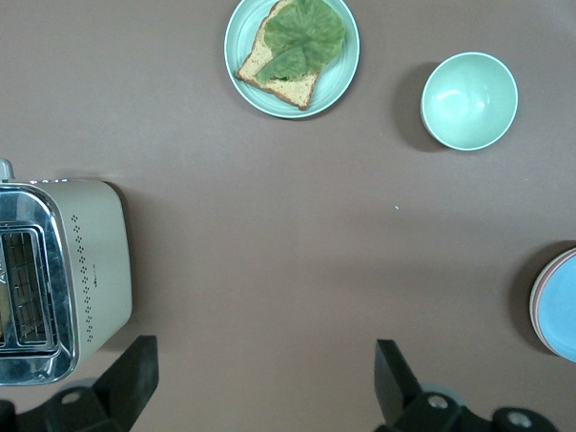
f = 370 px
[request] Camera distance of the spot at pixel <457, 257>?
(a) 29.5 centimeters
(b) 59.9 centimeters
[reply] b
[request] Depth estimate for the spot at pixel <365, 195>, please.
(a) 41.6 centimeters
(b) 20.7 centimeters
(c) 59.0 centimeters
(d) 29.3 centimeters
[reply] c
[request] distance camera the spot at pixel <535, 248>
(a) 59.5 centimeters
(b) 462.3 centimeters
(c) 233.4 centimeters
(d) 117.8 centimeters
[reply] a
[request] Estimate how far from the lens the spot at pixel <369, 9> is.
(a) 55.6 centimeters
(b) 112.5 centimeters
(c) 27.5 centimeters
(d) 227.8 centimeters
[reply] a
